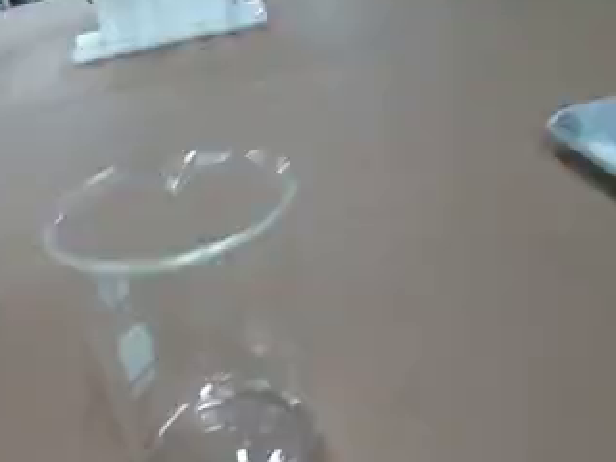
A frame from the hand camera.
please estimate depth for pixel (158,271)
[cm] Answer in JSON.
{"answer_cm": 23}
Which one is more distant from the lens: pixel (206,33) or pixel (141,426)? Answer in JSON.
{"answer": "pixel (206,33)"}
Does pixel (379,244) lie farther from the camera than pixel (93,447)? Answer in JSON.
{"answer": true}
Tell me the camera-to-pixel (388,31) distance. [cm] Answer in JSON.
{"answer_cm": 72}
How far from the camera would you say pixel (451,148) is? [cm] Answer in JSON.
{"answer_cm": 46}
